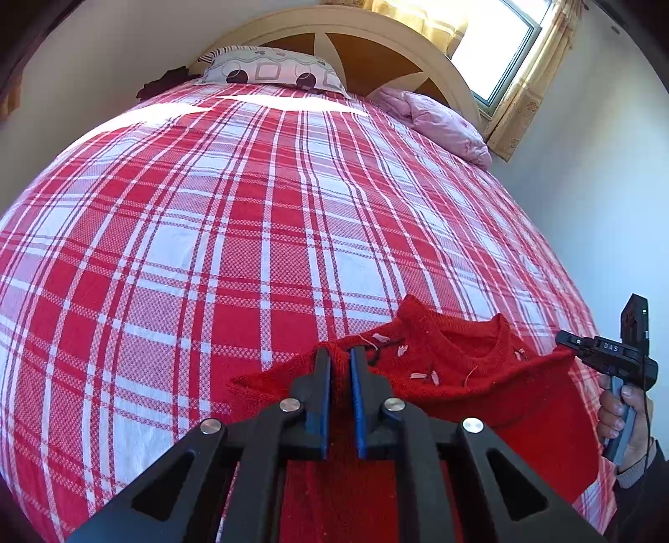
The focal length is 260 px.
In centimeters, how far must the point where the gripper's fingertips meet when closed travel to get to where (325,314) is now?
6.7

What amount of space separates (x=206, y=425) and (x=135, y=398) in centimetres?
10.0

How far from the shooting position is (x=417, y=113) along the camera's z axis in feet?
2.87

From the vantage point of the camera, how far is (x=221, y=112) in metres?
0.41

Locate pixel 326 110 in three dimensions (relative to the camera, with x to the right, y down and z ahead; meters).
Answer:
(-0.032, -0.537, 0.647)

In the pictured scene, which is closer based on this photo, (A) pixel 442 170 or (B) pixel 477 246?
(B) pixel 477 246

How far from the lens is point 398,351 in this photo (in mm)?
189

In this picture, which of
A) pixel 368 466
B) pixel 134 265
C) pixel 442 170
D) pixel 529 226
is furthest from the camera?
pixel 529 226

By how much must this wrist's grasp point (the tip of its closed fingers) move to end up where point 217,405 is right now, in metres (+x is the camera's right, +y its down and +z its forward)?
(-0.072, 0.037, 0.001)

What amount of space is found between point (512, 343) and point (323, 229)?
0.26 m

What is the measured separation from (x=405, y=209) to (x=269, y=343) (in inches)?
11.33

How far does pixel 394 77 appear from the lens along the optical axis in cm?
104.1

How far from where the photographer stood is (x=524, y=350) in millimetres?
260

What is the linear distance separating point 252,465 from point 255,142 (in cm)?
43.6

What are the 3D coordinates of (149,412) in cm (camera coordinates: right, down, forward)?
(-11.1, 7.4, 11.0)

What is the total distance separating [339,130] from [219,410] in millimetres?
595

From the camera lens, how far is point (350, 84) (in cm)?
108.4

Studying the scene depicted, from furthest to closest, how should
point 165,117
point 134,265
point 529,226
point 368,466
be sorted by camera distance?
point 529,226 > point 165,117 > point 134,265 > point 368,466

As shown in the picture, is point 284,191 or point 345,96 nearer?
point 284,191

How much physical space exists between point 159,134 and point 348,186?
1.079ft

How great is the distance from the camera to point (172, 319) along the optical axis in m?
0.15

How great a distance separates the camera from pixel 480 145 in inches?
40.23

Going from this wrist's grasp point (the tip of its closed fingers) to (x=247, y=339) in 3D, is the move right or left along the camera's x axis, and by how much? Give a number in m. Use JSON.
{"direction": "left", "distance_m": 0.060}

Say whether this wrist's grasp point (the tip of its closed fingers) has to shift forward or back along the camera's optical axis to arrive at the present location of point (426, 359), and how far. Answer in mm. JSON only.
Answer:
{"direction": "forward", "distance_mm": 63}

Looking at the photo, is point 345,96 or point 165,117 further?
point 345,96

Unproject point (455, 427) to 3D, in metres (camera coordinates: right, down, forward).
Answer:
(0.039, 0.045, 0.068)

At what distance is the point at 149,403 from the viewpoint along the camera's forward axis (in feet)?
0.37
